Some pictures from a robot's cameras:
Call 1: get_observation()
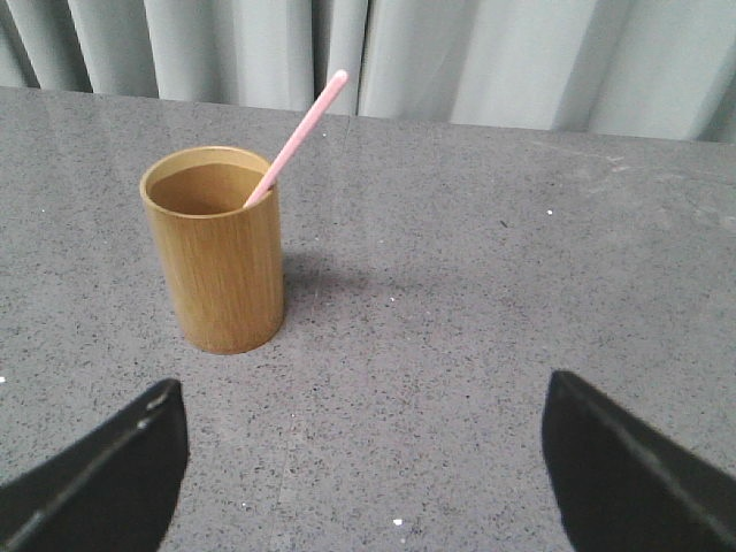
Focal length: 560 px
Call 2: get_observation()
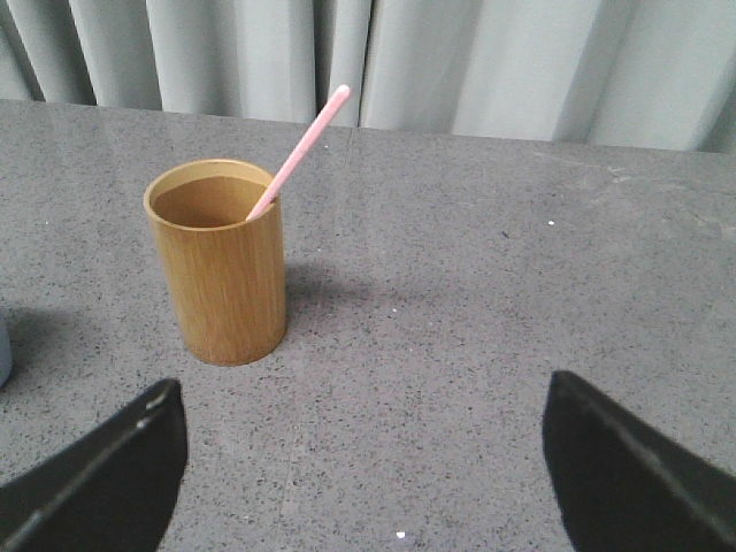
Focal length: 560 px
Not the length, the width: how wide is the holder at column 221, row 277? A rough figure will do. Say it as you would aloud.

Eight centimetres.

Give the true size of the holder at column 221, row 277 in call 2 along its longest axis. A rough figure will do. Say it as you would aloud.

Fifteen centimetres.

